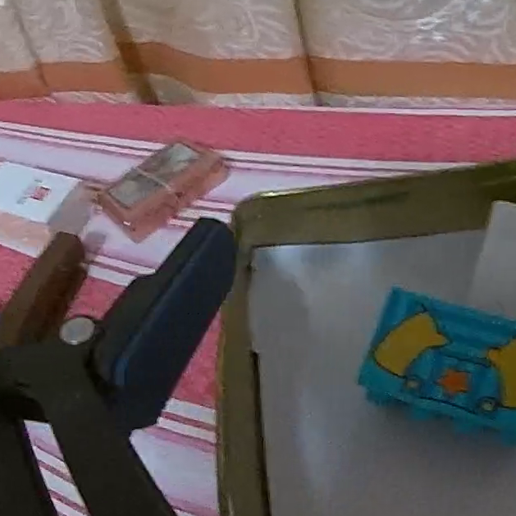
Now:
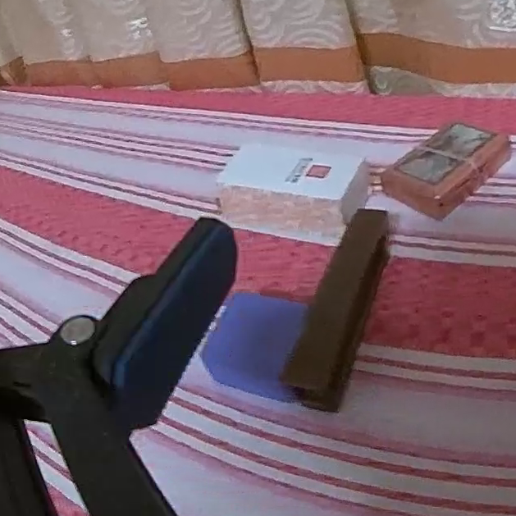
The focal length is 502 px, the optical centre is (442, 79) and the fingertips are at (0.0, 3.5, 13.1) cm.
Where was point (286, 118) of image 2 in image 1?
[61, 131]
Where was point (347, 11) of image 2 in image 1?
[108, 25]
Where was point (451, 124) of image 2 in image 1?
[175, 142]
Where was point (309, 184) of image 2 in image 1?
[30, 206]
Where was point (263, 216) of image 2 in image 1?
[8, 232]
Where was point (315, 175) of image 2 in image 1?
[36, 198]
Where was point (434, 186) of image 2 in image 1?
[128, 212]
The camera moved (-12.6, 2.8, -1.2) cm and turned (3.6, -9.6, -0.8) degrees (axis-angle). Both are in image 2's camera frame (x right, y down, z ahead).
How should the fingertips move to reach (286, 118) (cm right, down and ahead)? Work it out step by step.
Same point in image 1: (61, 131)
Lens distortion: too large to triangulate
Estimated depth ~ 35.7 cm
Right of the camera ~ -11.5 cm
Down from the camera ~ 2.9 cm
Offset = (right, down, depth) - fingertips = (-11.5, 2.9, 35.7) - (0.0, 3.5, 13.1) = (-11.5, -0.6, 22.6) cm
Between the fingers? no
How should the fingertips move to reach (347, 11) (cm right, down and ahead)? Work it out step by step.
Same point in image 1: (108, 25)
Lens distortion: too large to triangulate
Estimated depth ~ 37.0 cm
Right of the camera ~ -7.2 cm
Down from the camera ~ -5.1 cm
Offset = (right, down, depth) - fingertips = (-7.2, -5.1, 37.0) - (0.0, 3.5, 13.1) = (-7.2, -8.6, 23.9) cm
Between the fingers? no
